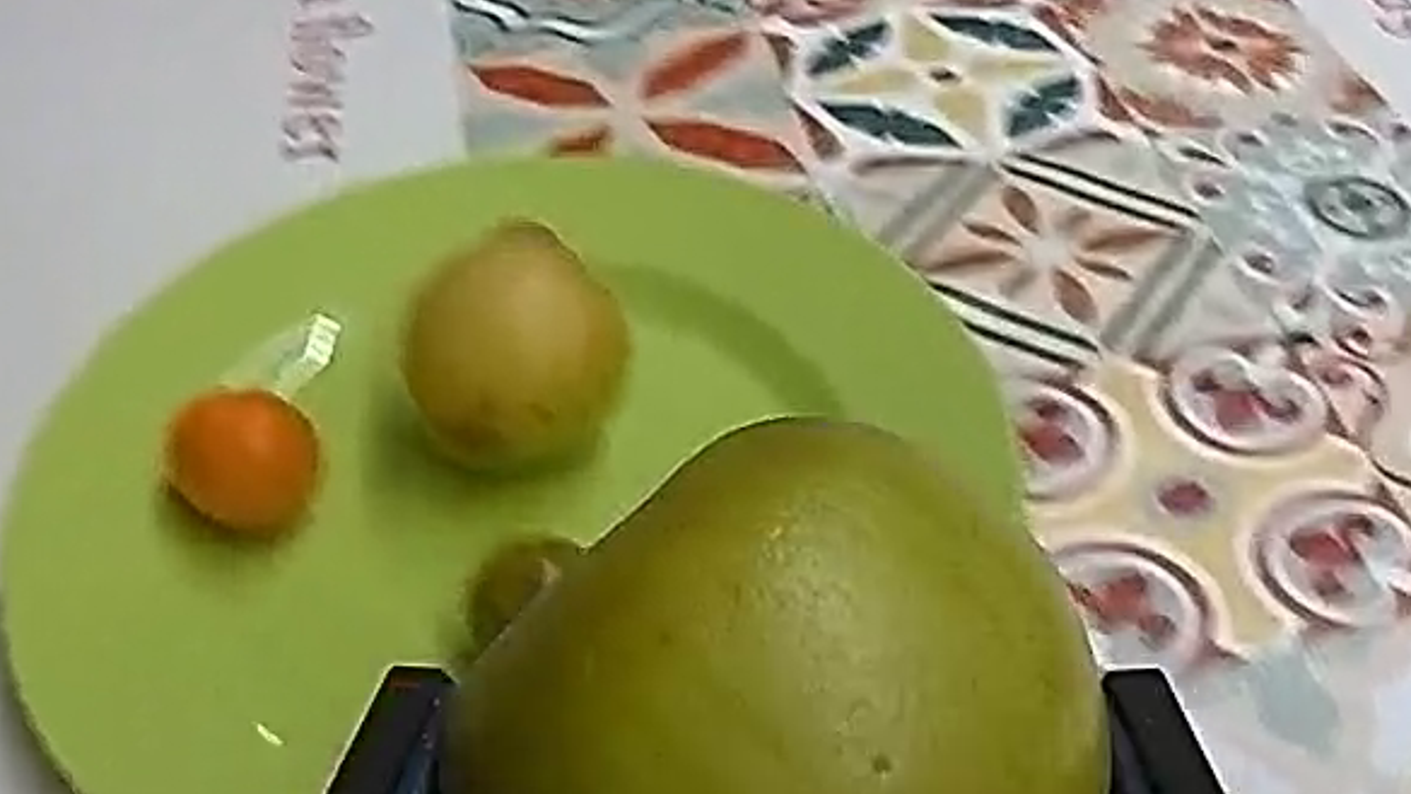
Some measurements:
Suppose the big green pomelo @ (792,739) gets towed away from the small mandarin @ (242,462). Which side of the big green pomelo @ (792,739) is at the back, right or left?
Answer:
Left
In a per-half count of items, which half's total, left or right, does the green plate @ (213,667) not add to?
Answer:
Right
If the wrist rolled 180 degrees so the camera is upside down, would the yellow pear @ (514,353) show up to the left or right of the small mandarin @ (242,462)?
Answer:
Left
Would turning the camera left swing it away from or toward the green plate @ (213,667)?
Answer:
Toward
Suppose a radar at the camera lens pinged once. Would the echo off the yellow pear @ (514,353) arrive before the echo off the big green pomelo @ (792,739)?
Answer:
No
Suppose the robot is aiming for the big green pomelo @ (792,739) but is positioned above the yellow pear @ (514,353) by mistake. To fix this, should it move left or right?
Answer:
Right
